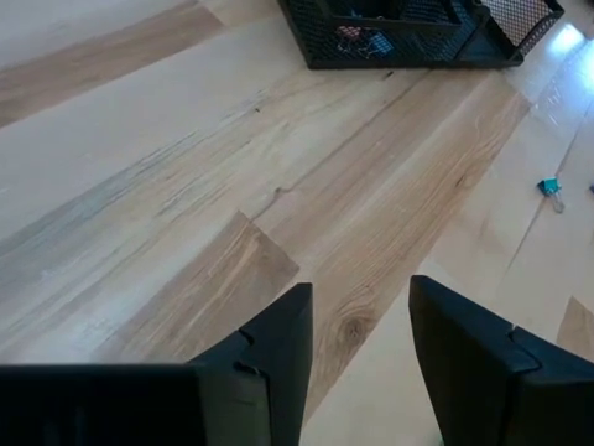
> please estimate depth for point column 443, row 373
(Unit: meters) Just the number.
0.081
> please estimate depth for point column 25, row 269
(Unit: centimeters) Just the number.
15.5
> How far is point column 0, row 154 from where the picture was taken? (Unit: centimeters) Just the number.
17.2
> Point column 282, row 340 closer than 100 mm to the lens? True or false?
true
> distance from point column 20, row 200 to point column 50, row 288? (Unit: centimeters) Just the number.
3.9
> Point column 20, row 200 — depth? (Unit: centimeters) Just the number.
16.6
